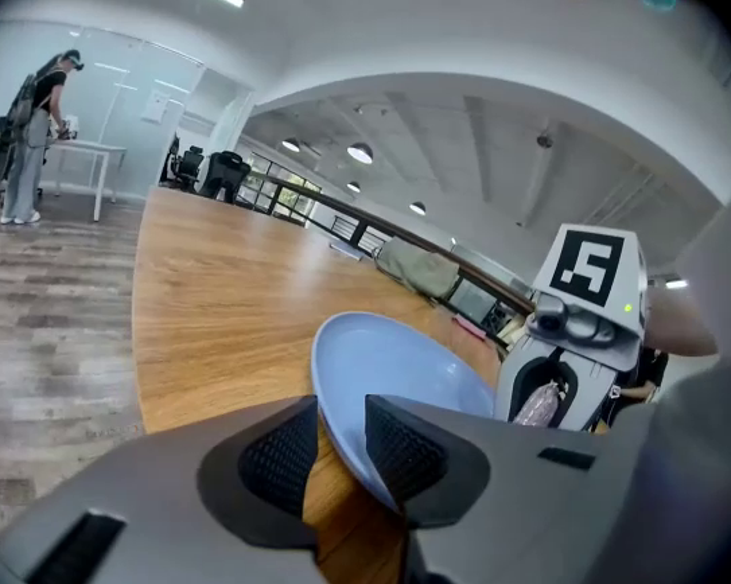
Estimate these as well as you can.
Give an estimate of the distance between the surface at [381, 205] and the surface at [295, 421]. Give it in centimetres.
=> 676.5 cm
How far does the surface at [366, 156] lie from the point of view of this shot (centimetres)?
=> 342.3 cm
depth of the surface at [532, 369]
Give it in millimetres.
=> 152 mm
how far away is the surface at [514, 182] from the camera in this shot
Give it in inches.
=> 141.5 in
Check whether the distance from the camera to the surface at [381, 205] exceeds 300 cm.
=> Yes
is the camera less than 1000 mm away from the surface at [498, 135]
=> No
